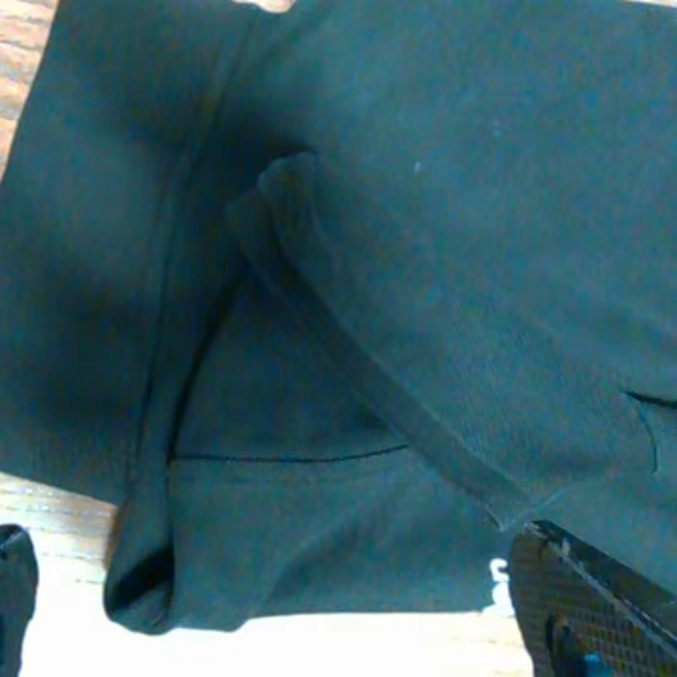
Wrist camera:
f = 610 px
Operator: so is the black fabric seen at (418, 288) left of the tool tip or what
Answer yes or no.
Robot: No
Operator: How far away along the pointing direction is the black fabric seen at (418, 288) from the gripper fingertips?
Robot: About 5.7 in
